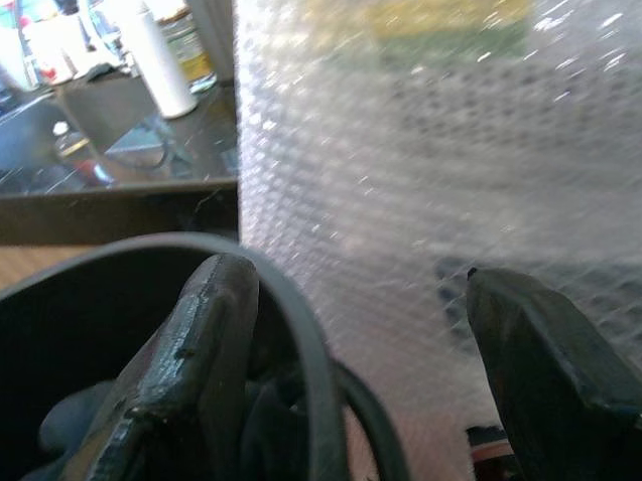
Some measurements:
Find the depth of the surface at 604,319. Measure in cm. 14.3 cm
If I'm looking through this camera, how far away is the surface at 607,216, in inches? 5.2 in
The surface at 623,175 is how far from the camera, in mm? 128 mm
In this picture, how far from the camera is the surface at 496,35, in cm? 12.4 cm
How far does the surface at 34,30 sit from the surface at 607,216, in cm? 117.8 cm
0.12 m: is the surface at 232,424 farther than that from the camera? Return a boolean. False
